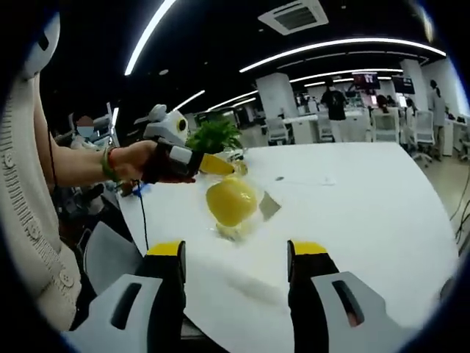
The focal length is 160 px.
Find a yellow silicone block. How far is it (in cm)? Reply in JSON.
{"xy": [231, 200], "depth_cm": 22.8}
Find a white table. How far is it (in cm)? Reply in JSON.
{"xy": [367, 198], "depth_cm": 34.1}
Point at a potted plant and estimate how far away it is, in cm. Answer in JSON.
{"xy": [213, 137], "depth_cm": 87.7}
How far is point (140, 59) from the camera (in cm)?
197.5
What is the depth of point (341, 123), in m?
2.244
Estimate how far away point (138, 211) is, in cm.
74.3
